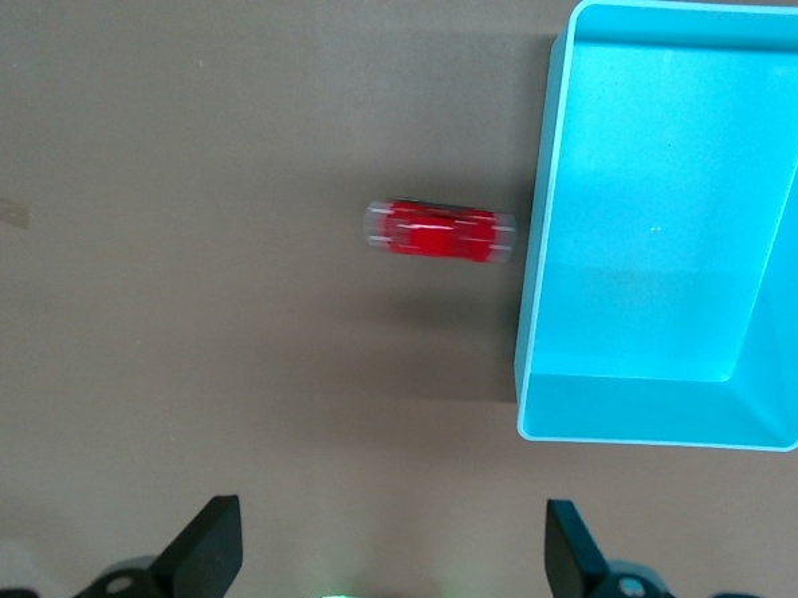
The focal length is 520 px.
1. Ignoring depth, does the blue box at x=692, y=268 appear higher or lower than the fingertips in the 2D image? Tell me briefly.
In the 2D image, the blue box at x=692, y=268 appears higher than the fingertips.
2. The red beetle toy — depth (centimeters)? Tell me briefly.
43.1 cm or so.
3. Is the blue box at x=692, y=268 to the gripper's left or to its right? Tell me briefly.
Looks like right.
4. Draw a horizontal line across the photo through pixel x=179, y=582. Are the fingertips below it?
No.
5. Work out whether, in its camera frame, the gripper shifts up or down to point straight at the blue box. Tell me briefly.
Move up in the image.
